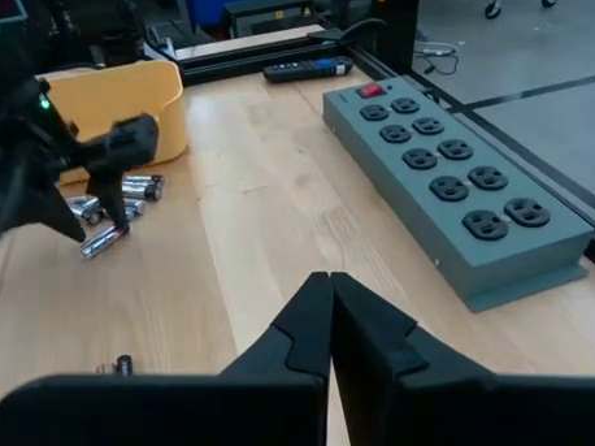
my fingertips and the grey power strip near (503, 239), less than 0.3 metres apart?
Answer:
yes
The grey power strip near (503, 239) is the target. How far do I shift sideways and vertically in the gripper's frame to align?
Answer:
right 0.149 metres, down 0.073 metres
